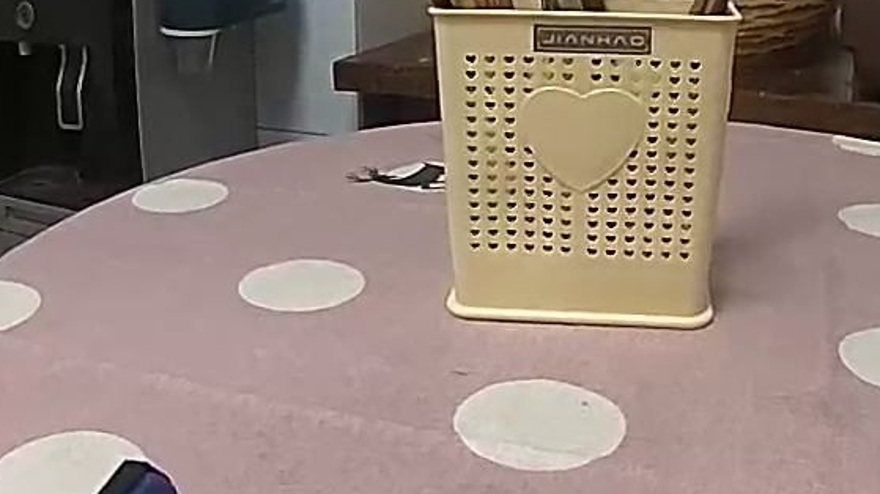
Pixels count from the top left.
Query: How wide does the cream perforated utensil caddy at x=581, y=121 measure? Tell me briefly.
Result: 0.131 metres or so.
